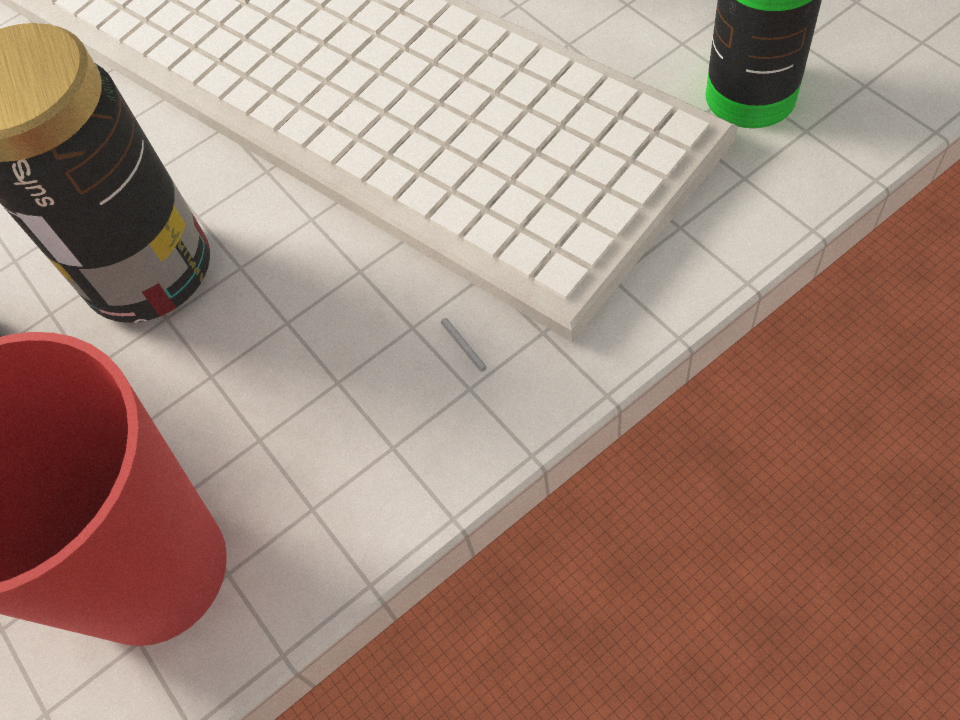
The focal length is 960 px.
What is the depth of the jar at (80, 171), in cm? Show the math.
Physical span ≈ 5.8 cm
Edge pixels: (10, 214), (144, 134)
Span in pixels = √((144 − 10)² + (214 − 134)²) = 156 px
Depth = focal length × physical span / span in pixels = 960 × 5.8 / 156 = 35.7 cm
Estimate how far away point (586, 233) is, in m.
0.411
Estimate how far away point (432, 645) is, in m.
1.175
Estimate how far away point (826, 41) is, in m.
0.472
